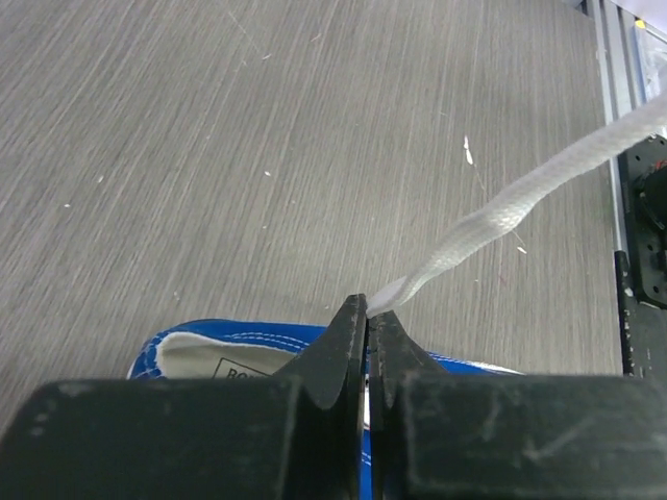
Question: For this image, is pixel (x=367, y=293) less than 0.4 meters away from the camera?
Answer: Yes

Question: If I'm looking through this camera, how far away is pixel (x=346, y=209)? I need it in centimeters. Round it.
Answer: The depth is 30 centimeters.

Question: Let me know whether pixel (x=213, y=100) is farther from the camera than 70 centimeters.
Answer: No

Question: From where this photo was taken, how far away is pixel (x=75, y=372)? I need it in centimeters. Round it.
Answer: Somewhere near 22 centimeters.

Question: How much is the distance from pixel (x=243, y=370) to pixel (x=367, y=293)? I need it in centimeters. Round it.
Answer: Looks like 12 centimeters.

